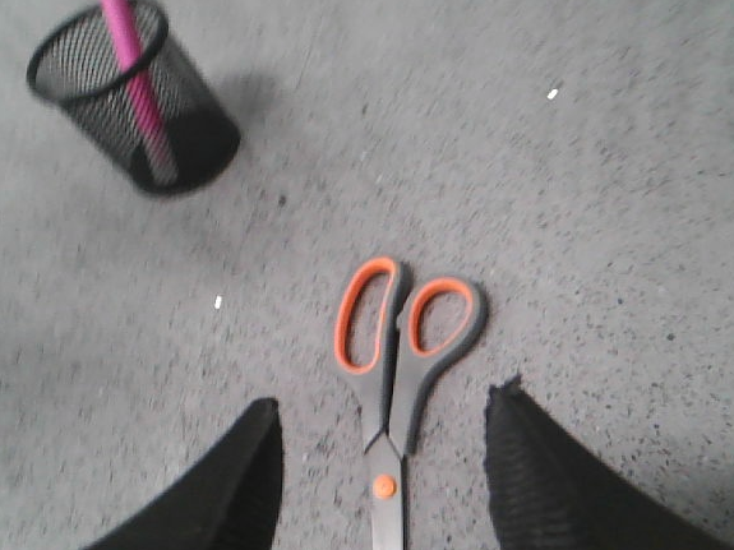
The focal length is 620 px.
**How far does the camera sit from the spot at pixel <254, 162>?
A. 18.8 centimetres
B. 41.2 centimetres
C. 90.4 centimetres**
B

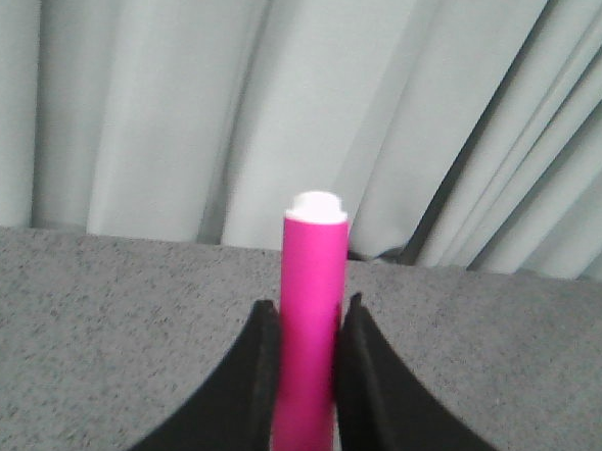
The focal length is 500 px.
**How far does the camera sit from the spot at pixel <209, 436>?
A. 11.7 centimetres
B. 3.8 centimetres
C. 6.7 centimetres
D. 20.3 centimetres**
C

